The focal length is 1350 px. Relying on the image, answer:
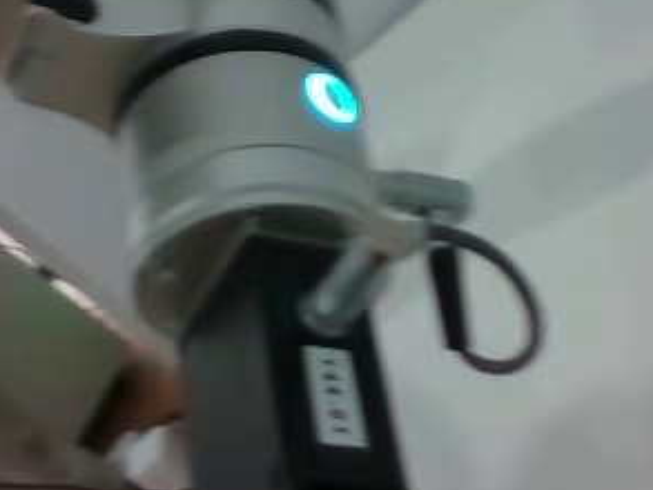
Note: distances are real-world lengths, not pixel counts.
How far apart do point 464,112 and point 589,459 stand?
10.13 inches

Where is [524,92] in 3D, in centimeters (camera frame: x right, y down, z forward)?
(9.8, -7.5, 66.0)

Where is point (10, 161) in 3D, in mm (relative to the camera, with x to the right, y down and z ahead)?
(-191, -51, 816)

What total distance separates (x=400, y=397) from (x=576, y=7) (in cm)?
23.4

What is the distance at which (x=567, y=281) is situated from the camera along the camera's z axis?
54.6 centimetres

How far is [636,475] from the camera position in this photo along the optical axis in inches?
17.86

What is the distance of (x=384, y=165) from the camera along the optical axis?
0.70 metres

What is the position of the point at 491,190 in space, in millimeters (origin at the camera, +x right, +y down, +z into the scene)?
(77, -25, 624)

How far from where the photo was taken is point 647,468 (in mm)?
453

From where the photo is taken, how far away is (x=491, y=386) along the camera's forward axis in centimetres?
53.5

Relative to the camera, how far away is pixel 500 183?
0.62 meters

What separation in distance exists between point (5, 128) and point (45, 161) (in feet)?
0.10

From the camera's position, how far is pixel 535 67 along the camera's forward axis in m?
0.67

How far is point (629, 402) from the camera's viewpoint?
1.572ft

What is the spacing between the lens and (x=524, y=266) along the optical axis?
57.0 centimetres
